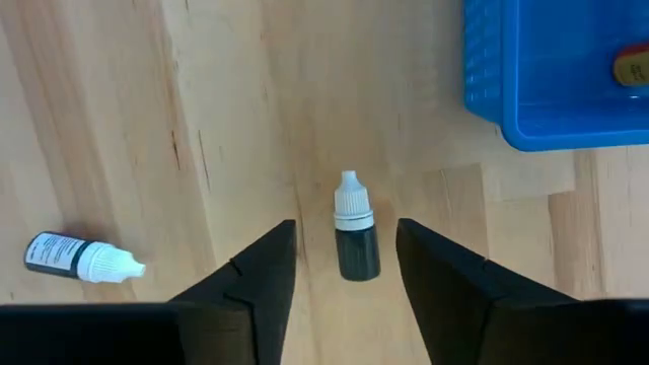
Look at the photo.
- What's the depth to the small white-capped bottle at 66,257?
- Roughly 14.4 centimetres
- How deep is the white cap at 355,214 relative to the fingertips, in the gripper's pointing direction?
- Roughly 3.2 centimetres
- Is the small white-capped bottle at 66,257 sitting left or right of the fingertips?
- Left
